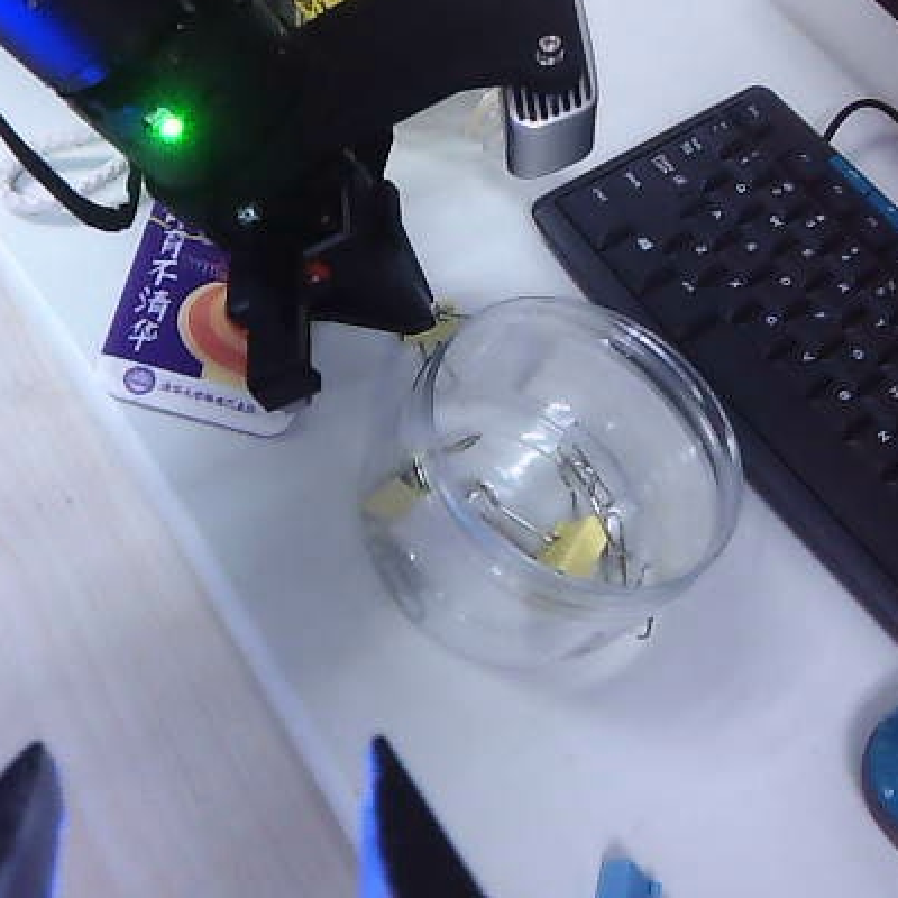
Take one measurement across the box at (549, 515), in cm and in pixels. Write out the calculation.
True span ≈ 12.3 cm
Edges: (491, 661), (628, 319)
Span in pixels = sqrt((628 - 491)^2 + (661 - 319)^2) = 368 px
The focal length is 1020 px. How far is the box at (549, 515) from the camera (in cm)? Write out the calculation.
Distance = focal length * true span / span in pixels = 1020 * 12.3 / 368 = 34.1 cm
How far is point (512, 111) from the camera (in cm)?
25.6
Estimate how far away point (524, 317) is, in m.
0.349
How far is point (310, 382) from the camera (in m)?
0.262
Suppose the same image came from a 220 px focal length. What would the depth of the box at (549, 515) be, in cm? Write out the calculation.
Distance = focal length * true span / span in pixels = 220 * 12.3 / 368 = 7.4 cm
